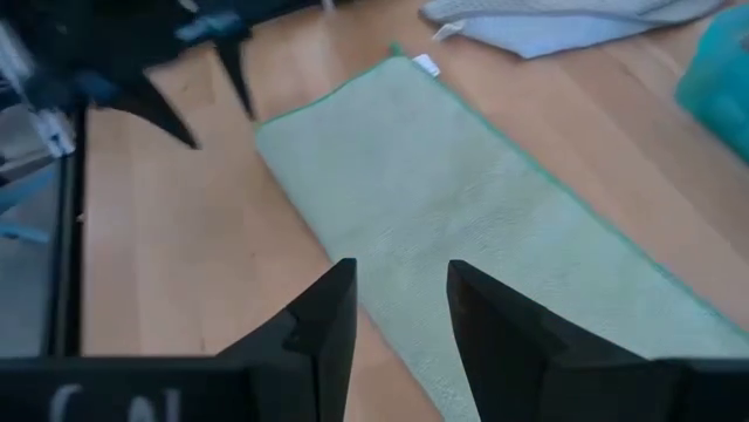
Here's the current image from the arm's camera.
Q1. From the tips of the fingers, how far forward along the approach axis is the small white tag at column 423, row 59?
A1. The along-axis distance from the fingertips to the small white tag at column 423, row 59 works out to 32.9cm.

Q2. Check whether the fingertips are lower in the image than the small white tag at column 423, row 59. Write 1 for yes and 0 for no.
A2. 1.

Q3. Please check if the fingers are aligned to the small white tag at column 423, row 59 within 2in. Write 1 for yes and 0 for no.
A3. 0

